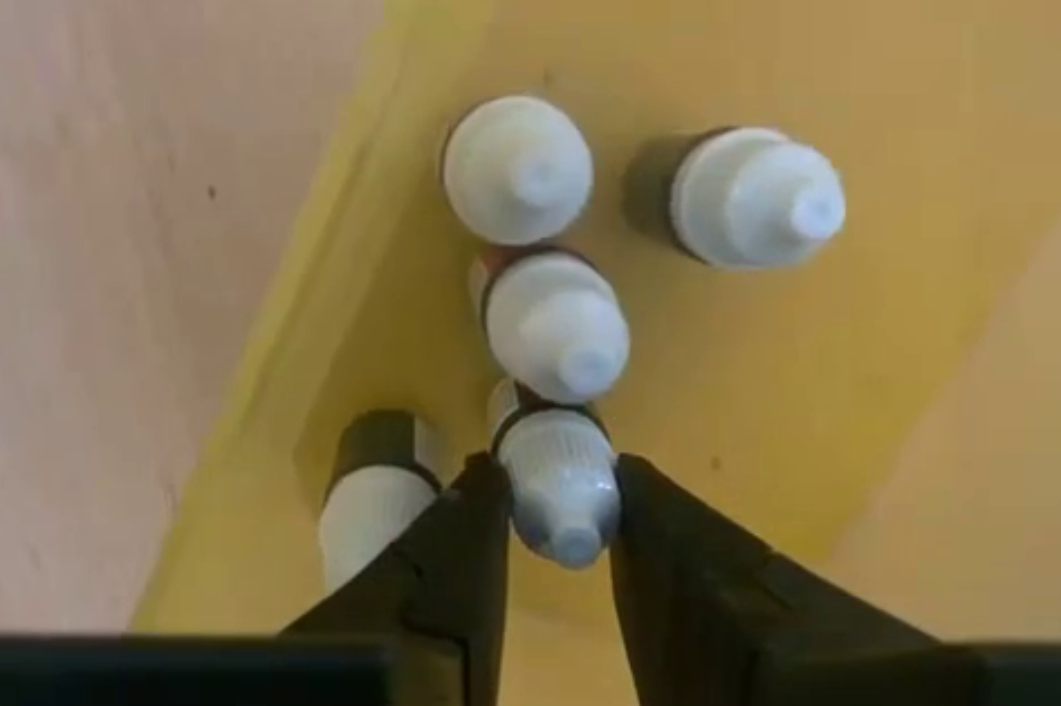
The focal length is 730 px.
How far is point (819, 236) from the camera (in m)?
0.082
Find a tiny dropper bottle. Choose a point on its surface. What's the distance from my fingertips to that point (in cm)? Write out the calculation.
Where the fingertips would meet: at (559, 515), depth: about 10.9 cm
Tiny dropper bottle: at (557, 480), depth: about 9.5 cm
Ahead = object depth - fingertip depth = 9.5 - 10.9 = -1.4 cm
Right of the fingertips: about -0.2 cm
Down from the fingertips: about -0.7 cm
Straight-line distance = sqrt(ahead^2 + right^2 + down^2) = sqrt((-1.4)^2 + (-0.2)^2 + (-0.7)^2) = 1.6 cm
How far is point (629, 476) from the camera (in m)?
0.098
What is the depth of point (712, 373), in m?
0.132
